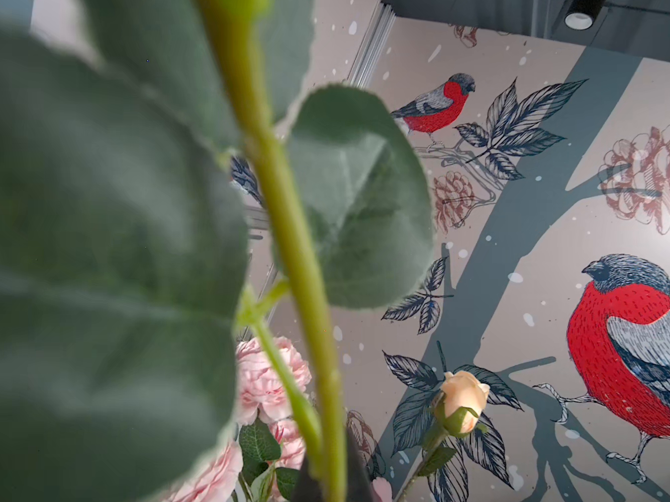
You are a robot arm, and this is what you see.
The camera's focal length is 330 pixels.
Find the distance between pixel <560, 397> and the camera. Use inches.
Around 24.3 inches

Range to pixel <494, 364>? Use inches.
Around 26.4 inches

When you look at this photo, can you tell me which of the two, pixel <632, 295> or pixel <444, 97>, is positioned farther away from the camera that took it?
Pixel <444, 97>

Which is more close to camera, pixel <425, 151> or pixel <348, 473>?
Pixel <348, 473>

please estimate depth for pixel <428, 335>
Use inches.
Around 28.8 inches

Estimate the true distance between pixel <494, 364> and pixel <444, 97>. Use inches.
Around 20.7 inches

